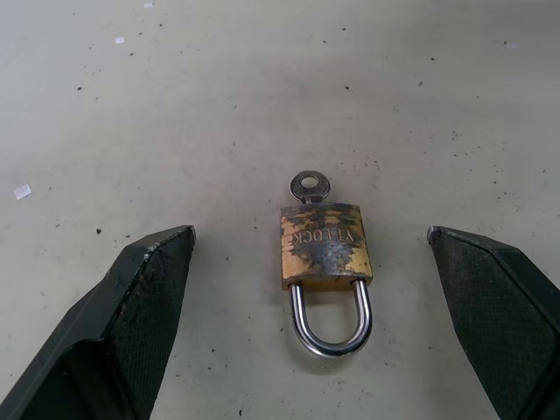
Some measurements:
what depth is the spot at column 285, row 25 at
Measure in cm. Round it. Don't use digits.
=> Seventeen centimetres
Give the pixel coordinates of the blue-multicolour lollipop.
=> Not visible
Give the pixel coordinates of a key.
=> column 309, row 186
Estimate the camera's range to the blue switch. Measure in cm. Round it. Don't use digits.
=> Not in this picture
How far into the scene is the brass padlock, counting from the camera, in cm? Round it. Don't use digits.
=> Nine centimetres
Give the pixel coordinates of a silvery shackle.
=> column 331, row 324
